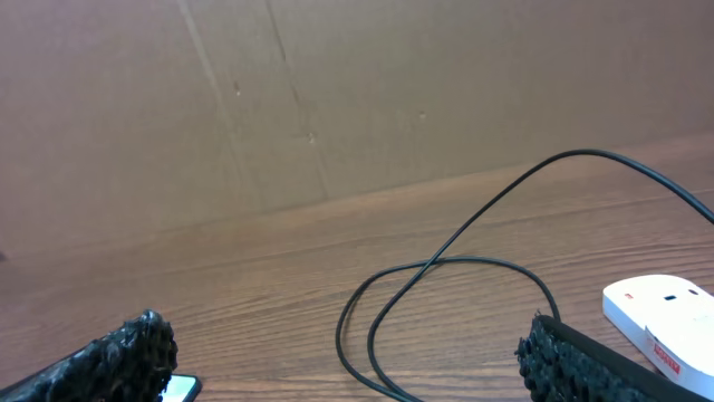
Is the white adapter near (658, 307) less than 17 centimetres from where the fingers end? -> nope
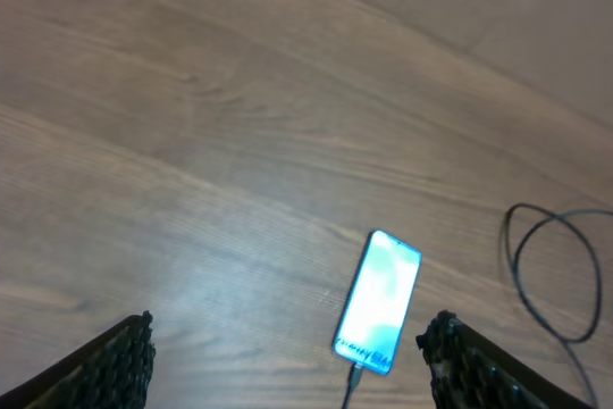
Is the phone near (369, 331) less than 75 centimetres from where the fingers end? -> yep
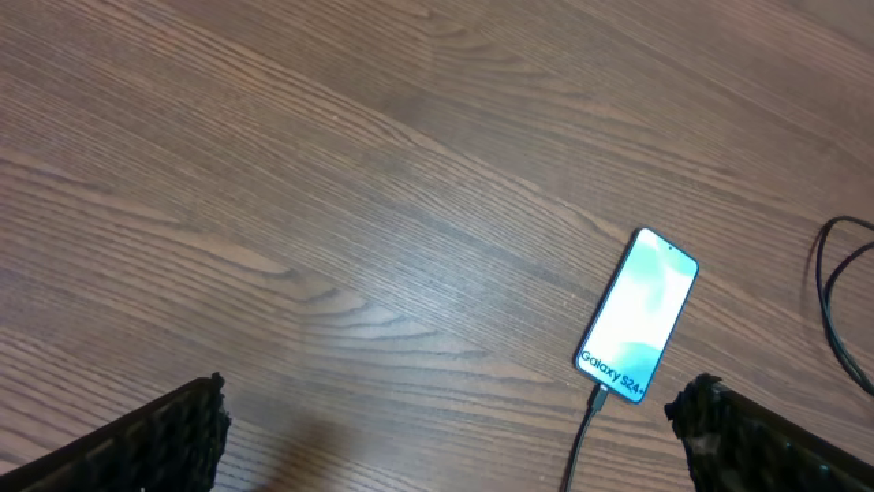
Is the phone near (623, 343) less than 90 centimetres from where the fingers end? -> yep
